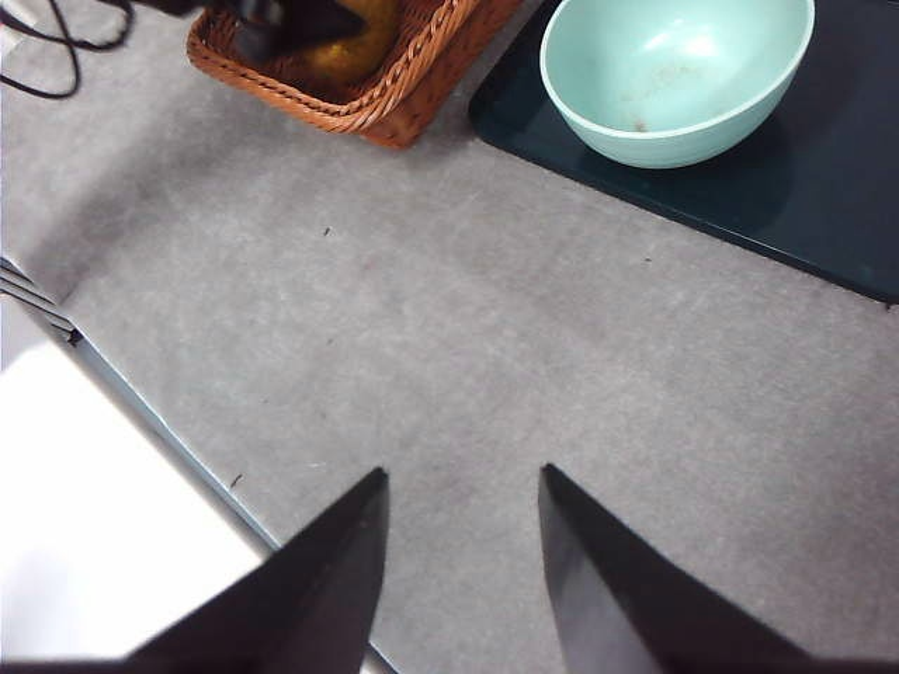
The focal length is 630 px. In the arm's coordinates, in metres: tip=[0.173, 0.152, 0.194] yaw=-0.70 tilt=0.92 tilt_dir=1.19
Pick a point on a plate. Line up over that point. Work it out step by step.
Plate: at (843, 184)
Going straight down, the gripper lands at: (616, 585)
Offset right in the image ≈ 0.123 m
Offset up in the image ≈ 0.169 m
Image right, in the arm's axes = (cos(yaw), sin(yaw)) = (cos(-0.70), sin(-0.70)) = (0.765, -0.644)
Image up, in the arm's axes = (-sin(yaw), cos(yaw)) = (0.644, 0.765)
Move = offset right × image right + offset up × image up = 0.123 × (0.765, -0.644) + 0.169 × (0.644, 0.765) = (0.203, 0.050) m
Target = tip + move = (0.173, 0.152) + (0.203, 0.050) = (0.376, 0.202) m
Length of the move = √(0.203² + 0.050²) = 0.209 m
Lined up before the move (within 0.02 m)? 0.209 ≥ 0.02, so no
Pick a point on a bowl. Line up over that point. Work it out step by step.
Bowl: at (674, 72)
Going straight down, the gripper lands at: (616, 585)
Offset right in the image ≈ 0.062 m
Offset up in the image ≈ 0.259 m
Image right, in the arm's axes = (cos(yaw), sin(yaw)) = (cos(-0.70), sin(-0.70)) = (0.765, -0.644)
Image up, in the arm's axes = (-sin(yaw), cos(yaw)) = (0.644, 0.765)
Move = offset right × image right + offset up × image up = 0.062 × (0.765, -0.644) + 0.259 × (0.644, 0.765) = (0.214, 0.158) m
Target = tip + move = (0.173, 0.152) + (0.214, 0.158) = (0.387, 0.310) m
Length of the move = √(0.214² + 0.158²) = 0.266 m
Lined up before the move (within 0.02 m)? 0.266 ≥ 0.02, so no
